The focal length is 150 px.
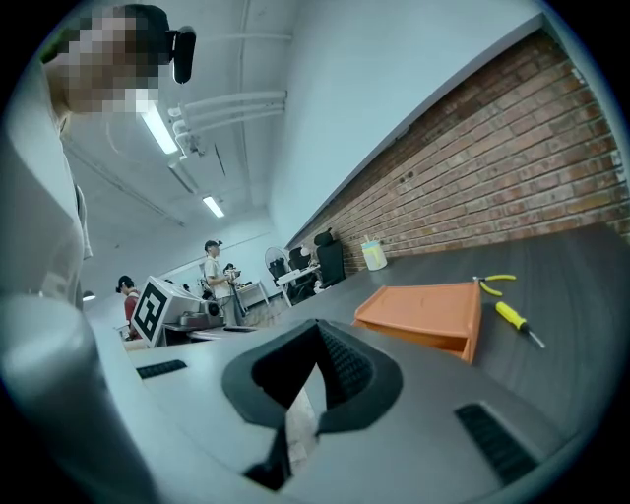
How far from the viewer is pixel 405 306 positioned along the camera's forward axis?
0.885ft

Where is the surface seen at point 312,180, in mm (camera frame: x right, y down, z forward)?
(-46, -729, 1498)

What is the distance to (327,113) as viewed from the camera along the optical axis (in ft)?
2.97

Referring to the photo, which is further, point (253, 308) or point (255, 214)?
point (255, 214)

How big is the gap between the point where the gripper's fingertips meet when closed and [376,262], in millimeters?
766

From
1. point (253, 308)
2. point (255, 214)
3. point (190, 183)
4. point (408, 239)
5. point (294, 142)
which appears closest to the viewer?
point (408, 239)

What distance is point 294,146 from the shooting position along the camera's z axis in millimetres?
1532

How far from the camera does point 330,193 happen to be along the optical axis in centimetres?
130.6

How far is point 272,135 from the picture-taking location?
6.493ft

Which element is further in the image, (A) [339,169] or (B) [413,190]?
(A) [339,169]

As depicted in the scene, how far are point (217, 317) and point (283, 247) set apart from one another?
169.39 inches

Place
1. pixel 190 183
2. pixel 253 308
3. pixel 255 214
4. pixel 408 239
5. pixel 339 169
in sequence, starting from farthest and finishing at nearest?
pixel 255 214 → pixel 253 308 → pixel 190 183 → pixel 339 169 → pixel 408 239

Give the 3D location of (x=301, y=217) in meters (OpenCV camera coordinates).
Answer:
(-0.225, -0.478, 2.171)

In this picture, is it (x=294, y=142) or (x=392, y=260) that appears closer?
(x=392, y=260)

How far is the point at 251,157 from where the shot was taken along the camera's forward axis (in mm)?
2368

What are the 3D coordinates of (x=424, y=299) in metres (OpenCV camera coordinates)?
(0.217, 0.102, 0.253)

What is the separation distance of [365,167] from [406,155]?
1.101 feet

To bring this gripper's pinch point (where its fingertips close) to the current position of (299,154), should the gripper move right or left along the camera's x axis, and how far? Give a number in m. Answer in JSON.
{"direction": "left", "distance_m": 0.187}

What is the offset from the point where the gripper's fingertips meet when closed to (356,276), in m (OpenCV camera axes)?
(0.249, 0.110, 0.772)

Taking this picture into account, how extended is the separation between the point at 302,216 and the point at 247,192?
235.9 centimetres

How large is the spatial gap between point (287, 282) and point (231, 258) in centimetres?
287.3

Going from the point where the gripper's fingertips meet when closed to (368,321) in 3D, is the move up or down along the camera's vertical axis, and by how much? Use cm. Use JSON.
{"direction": "down", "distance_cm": 10.0}

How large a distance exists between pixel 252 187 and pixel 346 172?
10.184ft

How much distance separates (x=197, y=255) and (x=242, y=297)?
1.84m

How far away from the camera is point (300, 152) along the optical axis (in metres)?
1.47

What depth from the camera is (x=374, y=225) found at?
3.746 ft

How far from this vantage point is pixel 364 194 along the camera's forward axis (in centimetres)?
110.7
